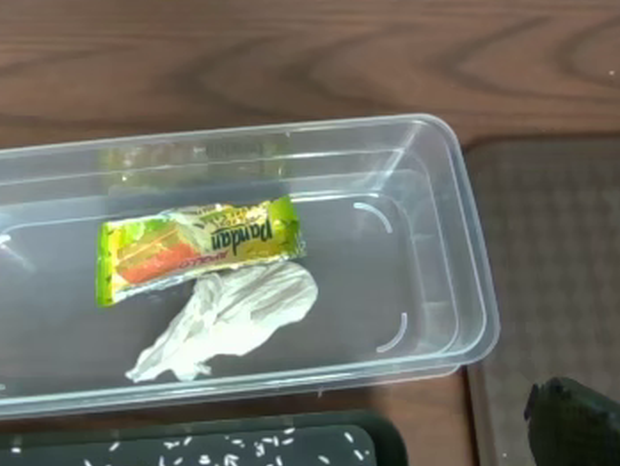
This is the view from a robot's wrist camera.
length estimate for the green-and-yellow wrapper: 132mm
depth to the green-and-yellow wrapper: 372mm
